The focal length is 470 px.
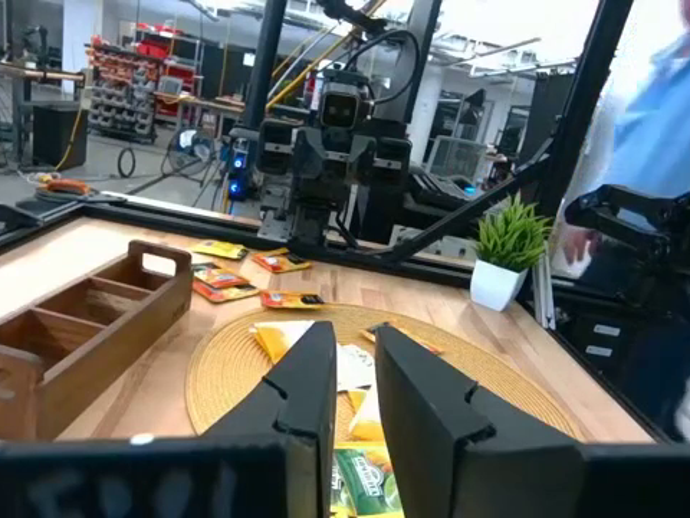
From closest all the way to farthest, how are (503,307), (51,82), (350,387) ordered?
(350,387) < (503,307) < (51,82)

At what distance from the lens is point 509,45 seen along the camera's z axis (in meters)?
3.209

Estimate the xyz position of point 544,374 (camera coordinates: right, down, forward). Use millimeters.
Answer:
(189, 110, 451)

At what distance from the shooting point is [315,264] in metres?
0.571

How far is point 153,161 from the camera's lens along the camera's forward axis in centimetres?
333.9

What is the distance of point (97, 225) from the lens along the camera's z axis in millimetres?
541

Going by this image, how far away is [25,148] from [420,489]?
3556 millimetres

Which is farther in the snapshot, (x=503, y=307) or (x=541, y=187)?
(x=541, y=187)

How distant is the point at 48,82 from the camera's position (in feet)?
9.433

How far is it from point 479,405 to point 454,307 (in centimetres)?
49.1

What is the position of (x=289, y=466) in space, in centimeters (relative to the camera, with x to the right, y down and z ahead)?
(-0.4, 1.7, 3.7)

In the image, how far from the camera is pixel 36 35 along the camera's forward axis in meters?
3.190

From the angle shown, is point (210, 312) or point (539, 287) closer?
point (210, 312)

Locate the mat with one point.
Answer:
(503,389)

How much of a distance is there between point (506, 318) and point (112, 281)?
1.396 ft

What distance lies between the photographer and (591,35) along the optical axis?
0.645 metres

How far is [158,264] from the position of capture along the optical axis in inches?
18.48

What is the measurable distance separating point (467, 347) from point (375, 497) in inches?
8.73
